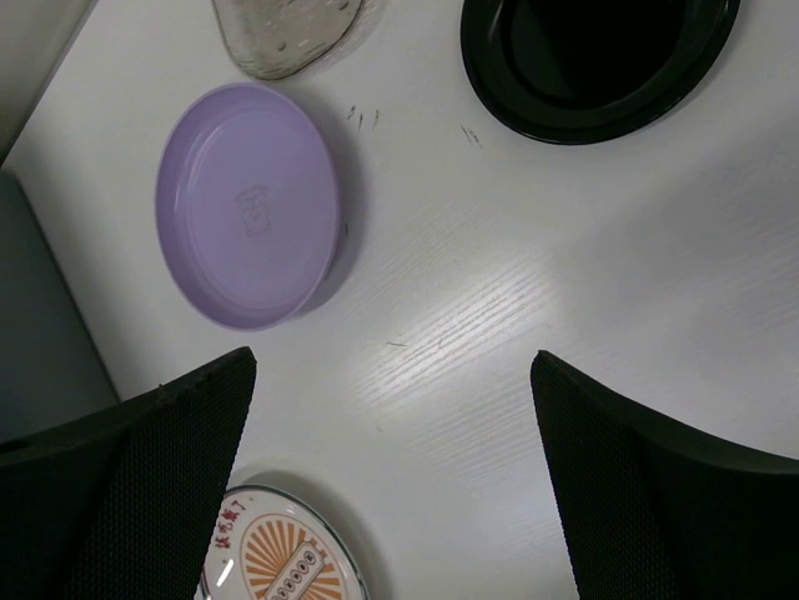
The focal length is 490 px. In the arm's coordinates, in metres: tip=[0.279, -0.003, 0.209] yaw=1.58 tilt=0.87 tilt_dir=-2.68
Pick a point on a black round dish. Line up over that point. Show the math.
Black round dish: at (569, 71)
Spot straight below the gripper: (541, 297)
Offset right in the picture ≈ 0.015 m
Offset up in the picture ≈ 0.137 m
Picture right, in the arm's axes = (cos(yaw), sin(yaw)) = (cos(1.58), sin(1.58)) = (-0.009, 1.000)
Picture up, in the arm's axes = (-sin(yaw), cos(yaw)) = (-1.000, -0.009)
Move = offset right × picture right + offset up × picture up = 0.015 × (-0.009, 1.000) + 0.137 × (-1.000, -0.009) = (-0.137, 0.014) m
New position = tip + move = (0.279, -0.003) + (-0.137, 0.014) = (0.142, 0.011) m
Length of the move = √((-0.137)² + 0.014²) = 0.138 m
Lined up before moving (within 0.02 m)? 0.138 ≥ 0.02, so no
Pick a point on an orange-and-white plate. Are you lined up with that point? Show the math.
Orange-and-white plate: at (272, 550)
Spot straight below the gripper: (541, 297)
Offset right in the picture ≈ -0.235 m
Offset up in the picture ≈ -0.246 m
Picture right, in the arm's axes = (cos(yaw), sin(yaw)) = (cos(1.58), sin(1.58)) = (-0.009, 1.000)
Picture up, in the arm's axes = (-sin(yaw), cos(yaw)) = (-1.000, -0.009)
Move = offset right × picture right + offset up × picture up = -0.235 × (-0.009, 1.000) + (-0.246) × (-1.000, -0.009) = (0.248, -0.233) m
New position = tip + move = (0.279, -0.003) + (0.248, -0.233) = (0.527, -0.236) m
Length of the move = √(0.248² + (-0.233)²) = 0.340 m
Lined up (within 0.02 m)? 0.340 ≥ 0.02, so no
